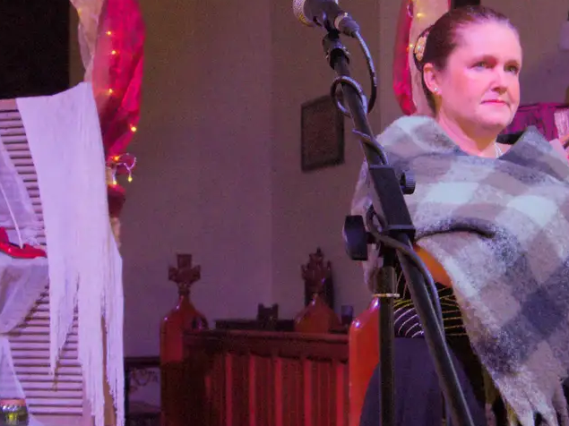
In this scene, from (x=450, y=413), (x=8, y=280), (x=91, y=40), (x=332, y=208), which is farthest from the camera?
(x=332, y=208)

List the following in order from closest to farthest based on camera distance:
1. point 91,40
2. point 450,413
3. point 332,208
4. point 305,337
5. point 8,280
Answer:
1. point 450,413
2. point 8,280
3. point 91,40
4. point 305,337
5. point 332,208

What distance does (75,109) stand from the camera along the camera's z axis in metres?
3.75

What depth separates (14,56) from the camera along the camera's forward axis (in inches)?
342

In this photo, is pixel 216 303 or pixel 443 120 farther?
pixel 216 303

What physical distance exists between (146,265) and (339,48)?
24.0 ft

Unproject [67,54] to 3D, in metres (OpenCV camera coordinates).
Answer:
(-1.62, -1.20, 8.84)

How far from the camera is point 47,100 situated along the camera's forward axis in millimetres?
3760

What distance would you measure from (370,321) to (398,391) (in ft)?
4.64

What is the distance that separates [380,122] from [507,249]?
19.9ft

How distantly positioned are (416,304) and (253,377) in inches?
192

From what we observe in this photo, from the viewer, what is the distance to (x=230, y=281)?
8.90 m

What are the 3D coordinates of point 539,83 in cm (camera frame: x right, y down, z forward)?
(146, -75, 634)

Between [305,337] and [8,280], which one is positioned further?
[305,337]

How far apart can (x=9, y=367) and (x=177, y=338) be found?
3.62 meters

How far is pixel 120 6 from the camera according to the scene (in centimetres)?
426

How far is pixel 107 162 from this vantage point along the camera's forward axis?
415cm

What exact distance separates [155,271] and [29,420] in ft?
16.8

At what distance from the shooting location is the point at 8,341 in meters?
3.61

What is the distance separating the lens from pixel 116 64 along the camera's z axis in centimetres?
418

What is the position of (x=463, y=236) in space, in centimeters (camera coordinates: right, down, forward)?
(26, 3, 161)

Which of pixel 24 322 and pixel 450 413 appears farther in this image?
pixel 24 322

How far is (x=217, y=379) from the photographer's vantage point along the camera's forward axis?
21.5ft
